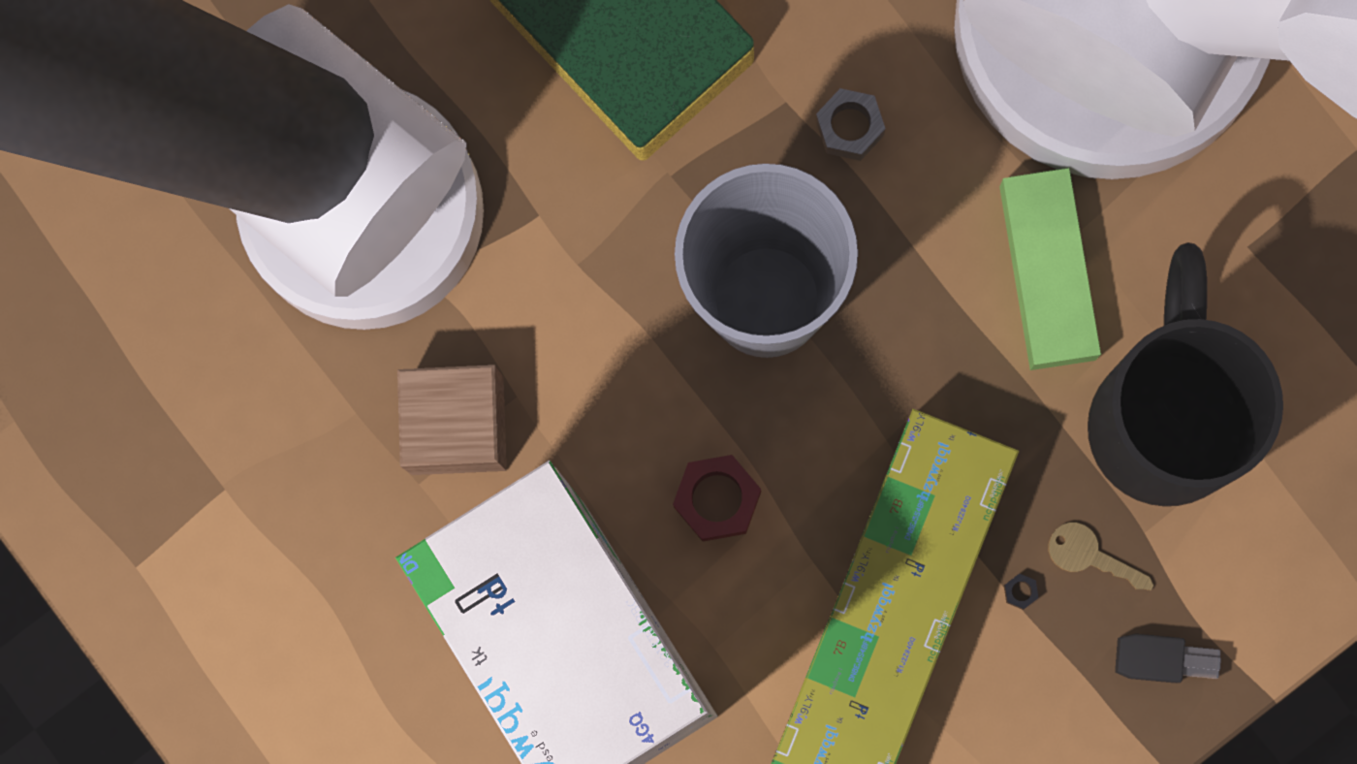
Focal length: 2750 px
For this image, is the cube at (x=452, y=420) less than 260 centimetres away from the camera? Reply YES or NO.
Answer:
YES
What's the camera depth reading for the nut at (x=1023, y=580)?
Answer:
Roughly 113.4 centimetres.
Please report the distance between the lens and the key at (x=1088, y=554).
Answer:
Roughly 113.8 centimetres.
